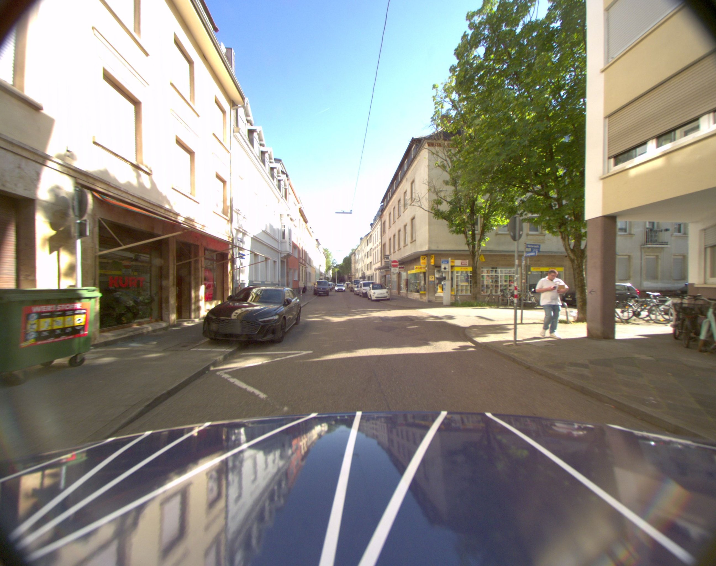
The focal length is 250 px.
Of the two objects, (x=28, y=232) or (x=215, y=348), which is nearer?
(x=28, y=232)

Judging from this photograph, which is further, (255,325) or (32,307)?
(255,325)

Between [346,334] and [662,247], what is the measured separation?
87.6ft

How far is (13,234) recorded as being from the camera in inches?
167

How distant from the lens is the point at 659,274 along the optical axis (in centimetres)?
1984

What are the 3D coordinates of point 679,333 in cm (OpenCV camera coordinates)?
(743, 110, 584)

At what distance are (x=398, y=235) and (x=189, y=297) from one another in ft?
73.9

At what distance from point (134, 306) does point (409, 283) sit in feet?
65.7

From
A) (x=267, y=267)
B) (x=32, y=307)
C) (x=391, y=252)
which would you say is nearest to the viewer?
(x=32, y=307)

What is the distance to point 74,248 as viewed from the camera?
4.74 metres

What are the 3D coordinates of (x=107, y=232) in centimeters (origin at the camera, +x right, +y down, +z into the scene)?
(-596, -127, 595)

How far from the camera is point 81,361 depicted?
4298mm

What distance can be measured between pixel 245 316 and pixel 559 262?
22389 mm

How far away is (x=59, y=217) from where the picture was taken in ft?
15.4

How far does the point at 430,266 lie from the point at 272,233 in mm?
12466

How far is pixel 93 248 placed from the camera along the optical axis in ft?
17.6

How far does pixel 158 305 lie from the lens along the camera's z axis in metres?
7.60

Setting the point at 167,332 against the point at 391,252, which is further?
the point at 391,252

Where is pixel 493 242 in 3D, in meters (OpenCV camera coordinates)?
(10.00, -3.23, 18.73)

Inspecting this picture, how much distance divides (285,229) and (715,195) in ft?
74.1

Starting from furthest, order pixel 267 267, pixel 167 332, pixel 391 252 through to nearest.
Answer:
pixel 391 252 → pixel 267 267 → pixel 167 332

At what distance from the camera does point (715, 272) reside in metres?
6.34

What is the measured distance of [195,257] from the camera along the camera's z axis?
930cm
